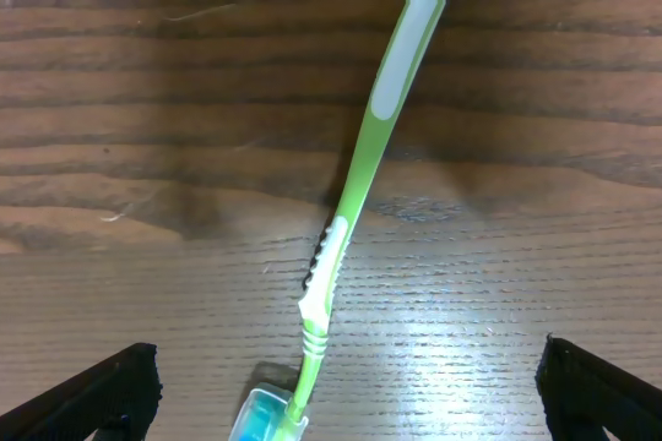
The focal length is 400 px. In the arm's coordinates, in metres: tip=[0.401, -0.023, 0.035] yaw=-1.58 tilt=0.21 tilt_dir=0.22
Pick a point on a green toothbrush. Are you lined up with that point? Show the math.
Green toothbrush: pixel (343, 239)
Spot straight below the gripper: (344, 287)
Gap right in the picture ~ 0.001 m
Gap up in the picture ~ 0.020 m
Picture right, in the arm's axes = (cos(yaw), sin(yaw)) = (cos(-1.58), sin(-1.58)) = (-0.009, -1.000)
Picture up, in the arm's axes = (-sin(yaw), cos(yaw)) = (1.000, -0.009)
Move = gap right * picture right + gap up * picture up = 0.001 * (-0.009, -1.000) + 0.020 * (1.000, -0.009) = (0.020, -0.001) m
Goal = tip + move = (0.401, -0.023) + (0.020, -0.001) = (0.421, -0.024) m
Distance to move = sqrt(0.020**2 + (-0.001)**2) = 0.02002 m
Lined up (within 0.02 m)? 0.02002 >= 0.02, so no
